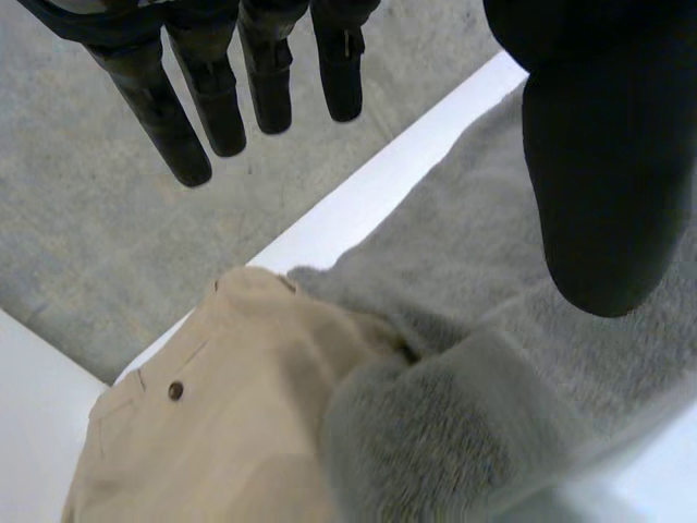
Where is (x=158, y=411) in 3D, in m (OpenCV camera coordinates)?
(-0.159, 0.122, 0.354)

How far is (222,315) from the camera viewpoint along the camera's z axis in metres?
0.377

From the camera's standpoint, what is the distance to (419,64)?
25.88 inches

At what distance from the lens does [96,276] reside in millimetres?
574

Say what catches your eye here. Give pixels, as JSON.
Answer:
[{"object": "beige buttoned garment", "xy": [218, 435]}]

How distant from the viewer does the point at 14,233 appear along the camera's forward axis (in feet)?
1.732

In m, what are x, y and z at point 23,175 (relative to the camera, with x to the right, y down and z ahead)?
(-0.396, -0.109, 0.515)

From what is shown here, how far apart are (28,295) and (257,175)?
0.337 m

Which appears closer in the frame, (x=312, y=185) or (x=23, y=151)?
(x=23, y=151)

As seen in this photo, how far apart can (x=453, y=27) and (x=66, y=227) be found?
0.626 meters

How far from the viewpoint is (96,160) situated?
53.7 cm

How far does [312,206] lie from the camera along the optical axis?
0.656m

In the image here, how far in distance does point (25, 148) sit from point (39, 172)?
0.030 m

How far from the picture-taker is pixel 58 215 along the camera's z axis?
1.767 ft

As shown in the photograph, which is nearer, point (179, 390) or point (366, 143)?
point (179, 390)

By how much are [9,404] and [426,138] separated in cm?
59.7

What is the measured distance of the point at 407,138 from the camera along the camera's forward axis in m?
0.653

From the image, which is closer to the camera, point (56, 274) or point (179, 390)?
point (179, 390)
